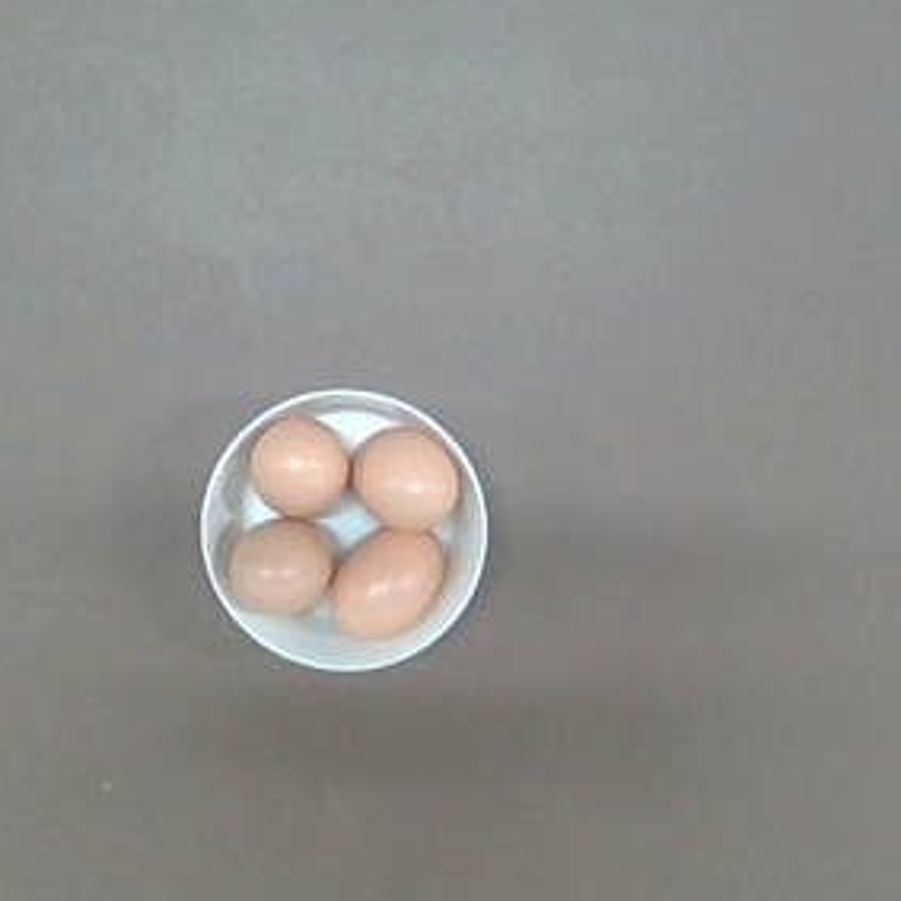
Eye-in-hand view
[request] What's the grasp width for the bowl at column 310, row 638? Measure in centimeters.
[reply] approximately 12.0 cm
[request] What's the actual width across the orange-brown egg at column 281, row 565? Measure in centimeters.
[reply] approximately 4.2 cm
[request] Based on this photo, what's the distance between the bowl at column 310, row 638 and the orange-brown egg at column 281, row 565? Measure in centimeters.
[reply] approximately 4.0 cm
[request] Quick one: depth of the orange-brown egg at column 281, row 565? Measure in centimeters.
[reply] approximately 51.0 cm
